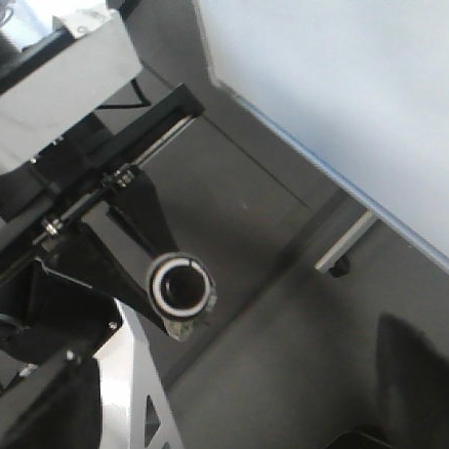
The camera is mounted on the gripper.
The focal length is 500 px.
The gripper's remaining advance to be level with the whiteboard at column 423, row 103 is 29.0cm.
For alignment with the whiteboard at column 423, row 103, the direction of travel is right.
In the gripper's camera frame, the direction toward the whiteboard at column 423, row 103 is up.
